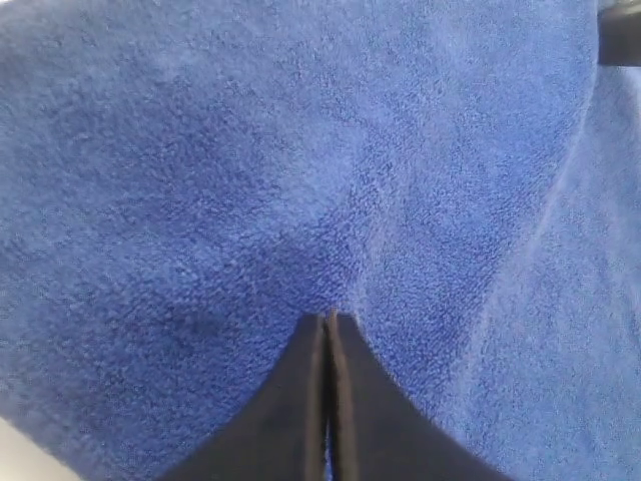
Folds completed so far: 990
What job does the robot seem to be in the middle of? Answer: It seems to be handling a piece of blue fabric, though the exact goal isn't clear.
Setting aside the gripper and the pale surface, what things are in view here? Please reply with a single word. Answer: Cloth
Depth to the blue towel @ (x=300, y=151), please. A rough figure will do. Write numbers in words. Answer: Fourteen centimetres.
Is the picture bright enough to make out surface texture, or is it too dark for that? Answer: It is bright enough to make out surface texture.
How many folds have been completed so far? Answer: So far, 990 folds have been completed.
